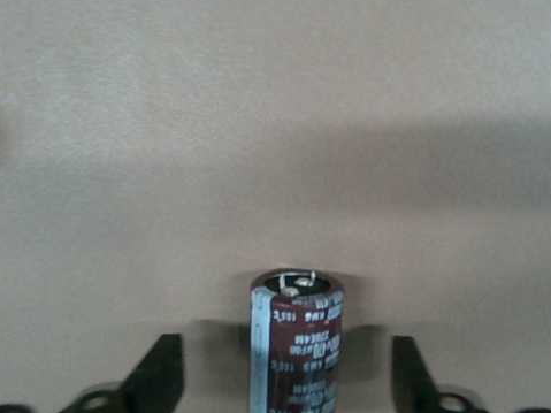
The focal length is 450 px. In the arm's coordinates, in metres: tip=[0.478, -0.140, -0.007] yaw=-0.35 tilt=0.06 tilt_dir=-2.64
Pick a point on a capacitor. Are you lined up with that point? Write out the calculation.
Capacitor: at (297, 356)
Spot straight below the gripper: (286, 367)
Error right in the picture: about 0.007 m
Error up in the picture: about 0.019 m
Picture right, in the arm's axes = (cos(yaw), sin(yaw)) = (cos(-0.35), sin(-0.35)) = (0.939, -0.343)
Picture up, in the arm's axes = (-sin(yaw), cos(yaw)) = (0.343, 0.939)
Move = error right * picture right + error up * picture up = 0.007 * (0.939, -0.343) + 0.019 * (0.343, 0.939) = (0.013, 0.015) m
Goal = tip + move = (0.478, -0.140) + (0.013, 0.015) = (0.491, -0.125) m
Distance to move = sqrt(0.013^2 + 0.015^2) = 0.01985 m
Lined up (within 0.02 m)? 0.01985 < 0.02, so yes
